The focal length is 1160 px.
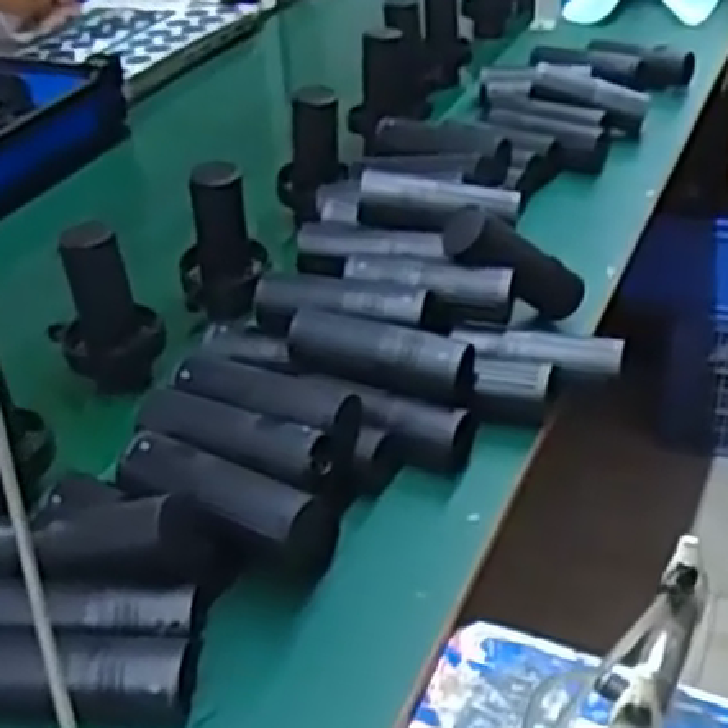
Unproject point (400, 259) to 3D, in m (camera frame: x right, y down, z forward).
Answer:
(0.036, -0.101, 1.139)

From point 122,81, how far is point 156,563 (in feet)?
3.892

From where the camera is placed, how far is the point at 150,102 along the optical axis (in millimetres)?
1886

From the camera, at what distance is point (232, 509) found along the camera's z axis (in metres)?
0.843

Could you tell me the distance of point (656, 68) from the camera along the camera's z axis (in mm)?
1787

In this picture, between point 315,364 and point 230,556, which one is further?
point 315,364

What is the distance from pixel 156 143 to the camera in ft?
6.109

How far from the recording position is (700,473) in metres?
2.234

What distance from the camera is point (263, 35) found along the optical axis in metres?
2.295

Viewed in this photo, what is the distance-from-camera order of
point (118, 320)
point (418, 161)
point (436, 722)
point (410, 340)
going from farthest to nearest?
point (418, 161)
point (118, 320)
point (410, 340)
point (436, 722)

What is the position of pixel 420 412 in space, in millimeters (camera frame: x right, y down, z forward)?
(49, 43, 1003)

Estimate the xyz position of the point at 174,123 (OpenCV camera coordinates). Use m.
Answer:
(-0.315, -0.398, 1.956)

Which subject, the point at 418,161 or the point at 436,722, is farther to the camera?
the point at 418,161

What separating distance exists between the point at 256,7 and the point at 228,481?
1.588 meters

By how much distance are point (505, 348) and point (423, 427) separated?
142 mm

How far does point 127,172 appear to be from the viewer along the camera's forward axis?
1.791m

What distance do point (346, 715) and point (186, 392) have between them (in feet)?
0.992

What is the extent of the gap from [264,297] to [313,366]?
0.105m

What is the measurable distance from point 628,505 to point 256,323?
132.8 cm

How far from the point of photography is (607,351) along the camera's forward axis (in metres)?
1.095

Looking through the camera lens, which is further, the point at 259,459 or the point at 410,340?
the point at 410,340

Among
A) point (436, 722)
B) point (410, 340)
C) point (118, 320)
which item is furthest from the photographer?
point (118, 320)

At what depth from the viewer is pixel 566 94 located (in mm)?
1648
